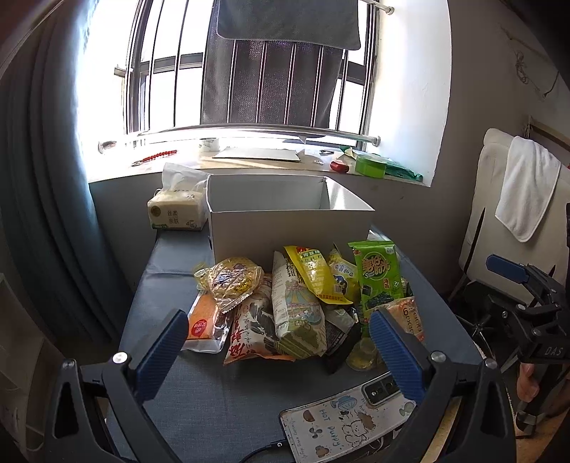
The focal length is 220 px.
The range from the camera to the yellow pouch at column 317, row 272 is 0.288 meters.
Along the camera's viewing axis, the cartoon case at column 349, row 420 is 0.171 meters out.
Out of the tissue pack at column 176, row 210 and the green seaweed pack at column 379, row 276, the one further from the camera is the tissue pack.
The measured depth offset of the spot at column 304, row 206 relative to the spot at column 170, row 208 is 0.113 meters.
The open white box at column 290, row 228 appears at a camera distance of 0.344 meters.
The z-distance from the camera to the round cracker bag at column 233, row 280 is 0.279 meters.
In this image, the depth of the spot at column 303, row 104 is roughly 0.830 meters.
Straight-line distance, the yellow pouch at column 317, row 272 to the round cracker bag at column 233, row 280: 0.111 meters.
